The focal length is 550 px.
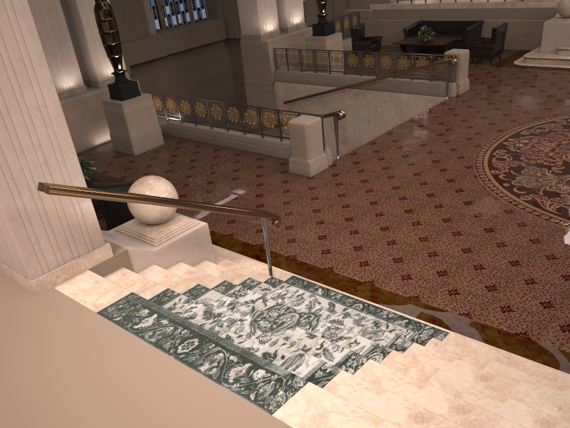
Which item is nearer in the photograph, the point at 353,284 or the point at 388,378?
the point at 388,378

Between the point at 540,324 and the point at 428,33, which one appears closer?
the point at 540,324

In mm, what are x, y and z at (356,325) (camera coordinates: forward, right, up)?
(4465, 588, -909)

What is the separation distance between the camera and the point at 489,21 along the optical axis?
15.3 metres

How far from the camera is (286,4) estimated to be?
49.5 ft

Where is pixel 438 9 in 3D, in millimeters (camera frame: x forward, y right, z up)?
(16205, 4235, 5585)

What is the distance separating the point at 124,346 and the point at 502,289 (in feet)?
12.2

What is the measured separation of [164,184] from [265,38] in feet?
33.3

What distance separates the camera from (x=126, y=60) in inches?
752

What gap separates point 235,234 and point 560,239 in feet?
12.7

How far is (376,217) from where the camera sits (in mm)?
7223

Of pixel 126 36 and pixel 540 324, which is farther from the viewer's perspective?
pixel 126 36

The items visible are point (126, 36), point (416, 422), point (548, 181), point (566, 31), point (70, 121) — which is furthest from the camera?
point (126, 36)

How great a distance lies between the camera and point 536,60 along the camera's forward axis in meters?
13.5

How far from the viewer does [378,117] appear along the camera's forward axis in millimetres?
13116

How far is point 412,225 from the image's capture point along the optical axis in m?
6.91

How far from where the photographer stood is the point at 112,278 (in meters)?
4.84

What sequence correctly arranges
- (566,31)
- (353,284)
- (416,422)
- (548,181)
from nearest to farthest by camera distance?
(416,422) → (353,284) → (548,181) → (566,31)

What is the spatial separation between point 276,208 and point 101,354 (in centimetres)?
441

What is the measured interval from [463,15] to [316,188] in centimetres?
999

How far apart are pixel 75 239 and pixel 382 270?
125 inches

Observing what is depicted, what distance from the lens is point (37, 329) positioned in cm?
400

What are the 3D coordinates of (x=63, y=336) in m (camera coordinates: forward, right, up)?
(3.88, -1.58, -0.87)
